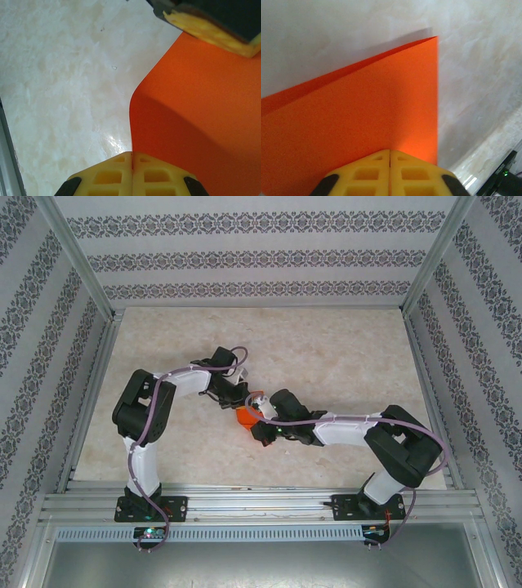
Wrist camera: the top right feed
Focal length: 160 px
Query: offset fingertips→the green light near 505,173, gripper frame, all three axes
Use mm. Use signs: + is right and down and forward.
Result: [285, 263, 203]
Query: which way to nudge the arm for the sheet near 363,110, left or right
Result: left
